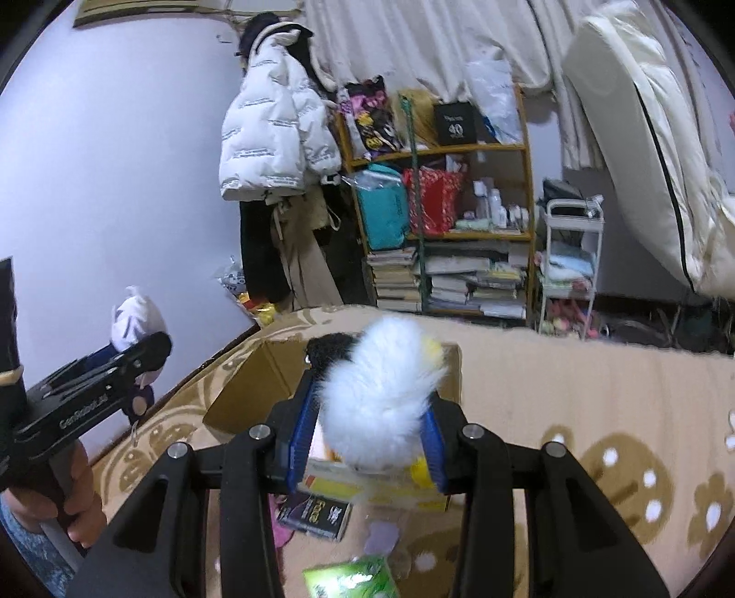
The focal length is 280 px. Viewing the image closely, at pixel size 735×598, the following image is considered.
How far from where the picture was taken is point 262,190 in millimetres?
861

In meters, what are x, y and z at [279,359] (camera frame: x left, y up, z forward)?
(0.116, -0.072, 0.361)

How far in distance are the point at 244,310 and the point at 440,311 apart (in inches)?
35.29

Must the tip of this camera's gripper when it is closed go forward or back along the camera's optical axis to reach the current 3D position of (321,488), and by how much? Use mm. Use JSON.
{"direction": "forward", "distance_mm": 109}

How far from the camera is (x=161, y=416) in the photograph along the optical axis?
417 millimetres

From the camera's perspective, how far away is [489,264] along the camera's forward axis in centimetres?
103.3

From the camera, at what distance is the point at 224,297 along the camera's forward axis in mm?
1244

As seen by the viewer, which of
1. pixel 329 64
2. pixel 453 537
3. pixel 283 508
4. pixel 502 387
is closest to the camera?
pixel 453 537

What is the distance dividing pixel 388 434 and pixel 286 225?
3.674 feet

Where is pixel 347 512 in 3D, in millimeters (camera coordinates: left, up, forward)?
(19, -213, 235)

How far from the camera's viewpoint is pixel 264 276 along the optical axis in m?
1.14

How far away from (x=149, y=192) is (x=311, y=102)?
0.76 meters

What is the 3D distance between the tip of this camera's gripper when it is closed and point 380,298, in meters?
1.14

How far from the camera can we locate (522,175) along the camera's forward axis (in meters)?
0.96

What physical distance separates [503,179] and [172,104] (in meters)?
1.52

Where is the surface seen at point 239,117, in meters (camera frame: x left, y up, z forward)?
(0.430, 0.634, 0.735)

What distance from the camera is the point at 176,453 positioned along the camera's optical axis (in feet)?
0.19

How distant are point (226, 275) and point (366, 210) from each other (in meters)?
0.68

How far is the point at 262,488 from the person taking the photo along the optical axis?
57mm

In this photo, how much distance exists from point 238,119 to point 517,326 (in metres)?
1.32

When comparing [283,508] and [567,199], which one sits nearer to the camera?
[283,508]

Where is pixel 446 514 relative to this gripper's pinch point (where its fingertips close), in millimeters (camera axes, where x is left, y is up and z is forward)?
(-79, -173, 91)

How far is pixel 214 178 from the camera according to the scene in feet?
3.61

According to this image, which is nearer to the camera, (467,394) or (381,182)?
(467,394)

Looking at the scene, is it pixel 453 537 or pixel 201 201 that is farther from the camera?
pixel 201 201

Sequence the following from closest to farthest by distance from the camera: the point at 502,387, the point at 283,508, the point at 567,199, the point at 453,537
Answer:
the point at 453,537 < the point at 283,508 < the point at 502,387 < the point at 567,199

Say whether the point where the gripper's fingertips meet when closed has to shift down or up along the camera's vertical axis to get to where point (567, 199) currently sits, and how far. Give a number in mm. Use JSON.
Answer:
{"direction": "up", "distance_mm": 345}
